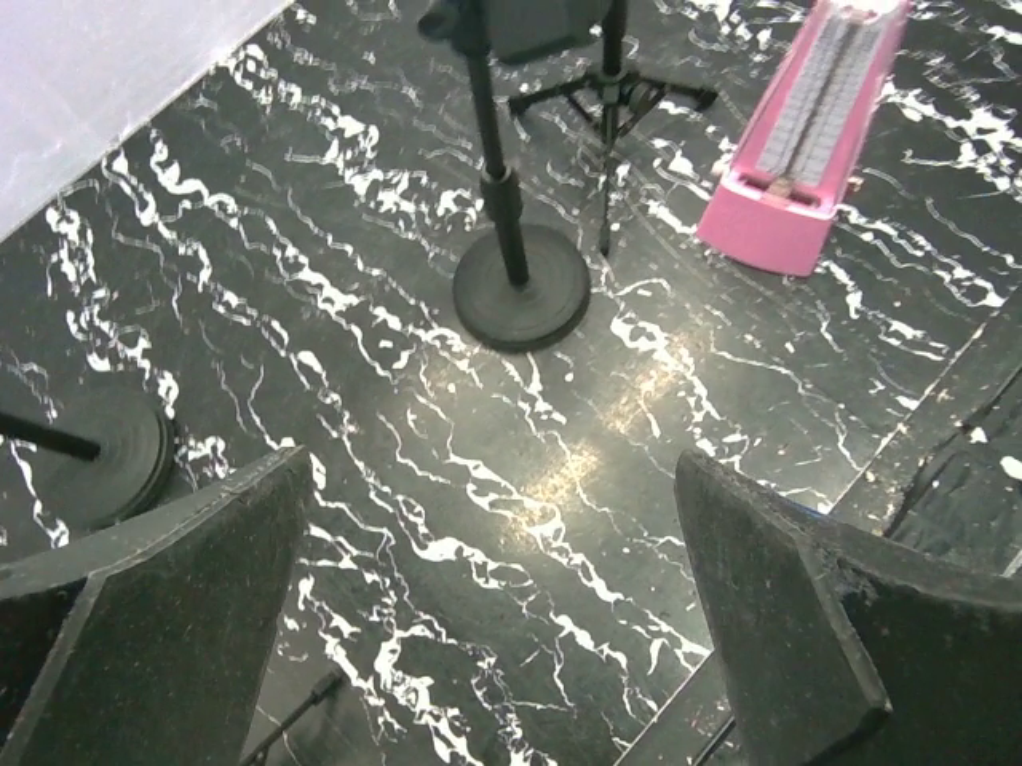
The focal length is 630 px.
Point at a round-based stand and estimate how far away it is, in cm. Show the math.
Position in the image: (508, 318)
Opposite edges: (454, 288), (590, 288)
Apparent size = 590 - 454 = 136 px
Actual size ~ 10.8 cm
Distance from the camera = focal length * actual size / apparent size = 630 * 10.8 / 136 = 50.0 cm
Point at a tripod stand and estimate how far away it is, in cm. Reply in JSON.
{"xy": [618, 88], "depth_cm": 45.9}
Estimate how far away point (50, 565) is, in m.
0.077
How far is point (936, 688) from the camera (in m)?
0.062
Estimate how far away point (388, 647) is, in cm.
42.9
